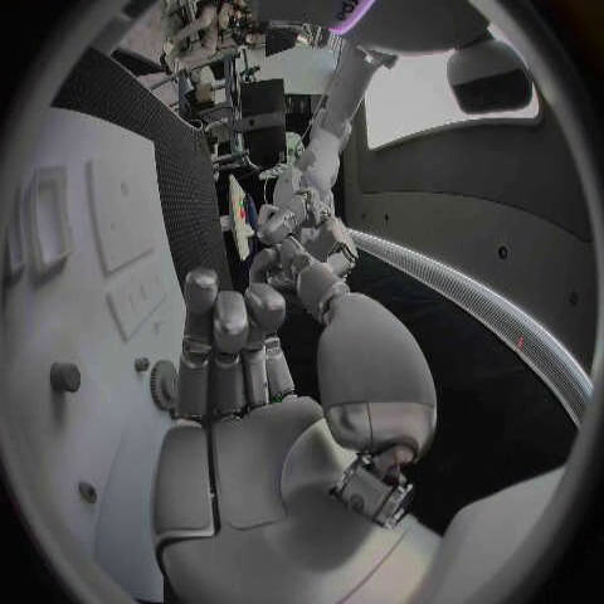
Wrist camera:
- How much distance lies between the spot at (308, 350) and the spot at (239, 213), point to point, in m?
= 1.199
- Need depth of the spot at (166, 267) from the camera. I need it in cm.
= 24.9
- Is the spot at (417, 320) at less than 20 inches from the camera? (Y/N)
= N
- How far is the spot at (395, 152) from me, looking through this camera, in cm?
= 142.0
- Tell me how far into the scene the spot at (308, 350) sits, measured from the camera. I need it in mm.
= 1141
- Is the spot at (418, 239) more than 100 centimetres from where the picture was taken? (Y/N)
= Y
